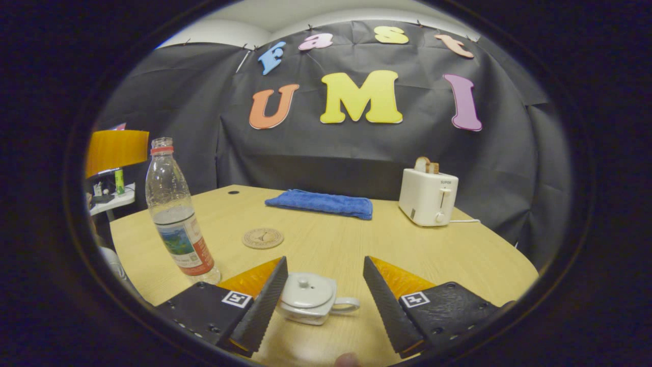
Please tell me the depth of pixel [235, 224] as seen from the camera. Give it in meters.
Answer: about 0.362 meters
From where this photo was taken, how far away is pixel [270, 256] (meters)?
Answer: about 0.253 meters
Can you tell if pixel [454, 118] is closer to the camera than pixel [269, 234]?
Answer: no
Depth to pixel [271, 265], please. Give it in meters.
Answer: about 0.123 meters
